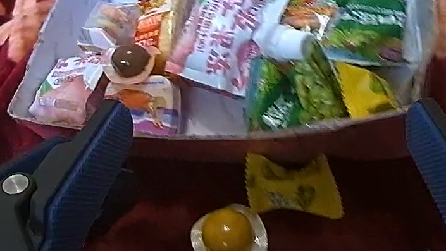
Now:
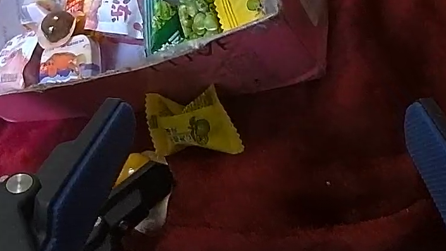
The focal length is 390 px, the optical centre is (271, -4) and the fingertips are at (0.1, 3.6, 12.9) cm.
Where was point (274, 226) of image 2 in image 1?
out of view
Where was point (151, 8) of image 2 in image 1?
[258, 69]
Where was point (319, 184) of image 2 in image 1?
out of view
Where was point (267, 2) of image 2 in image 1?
[406, 95]
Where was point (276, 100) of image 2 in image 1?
[376, 172]
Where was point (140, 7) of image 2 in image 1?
[239, 64]
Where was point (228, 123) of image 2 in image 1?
[334, 191]
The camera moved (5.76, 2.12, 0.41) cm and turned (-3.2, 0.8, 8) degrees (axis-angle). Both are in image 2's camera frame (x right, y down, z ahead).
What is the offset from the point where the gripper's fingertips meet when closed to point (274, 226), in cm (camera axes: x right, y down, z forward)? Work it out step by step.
Same point in image 1: out of view, so can't triangulate
Depth ≈ 12.9 cm
Right of the camera ≈ 0.1 cm
Down from the camera ≈ 8.7 cm
Offset = (right, down, depth) - fingertips = (0.1, 8.7, 12.9) - (0.1, 3.6, 12.9) = (0.0, 5.1, 0.0) cm
Between the fingers? no
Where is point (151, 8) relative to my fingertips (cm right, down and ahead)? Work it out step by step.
Same point in image 1: (258, 69)
Lens distortion: small
With the camera's turn undone = (258, 69) rotated by (3.2, -0.8, -8) degrees = (261, 48)
Disparity in x = 261 - 151 = 110 px
Pixels from centre = 261 - 271 = -10 px
Depth = (focal length · move right - pixels from centre · move ahead) / disparity = (390 · 5.76 - (-10) · 0.41) / 110 = (2246.4 - (-4.1)) / 110 = 2250.5 / 110 = 20.5 cm
Right of the camera ≈ -6.5 cm
Down from the camera ≈ 0.6 cm
Offset = (right, down, depth) - fingertips = (-6.5, 0.6, 20.5) - (0.1, 3.6, 12.9) = (-6.6, -3.0, 7.6) cm
Between the fingers? no
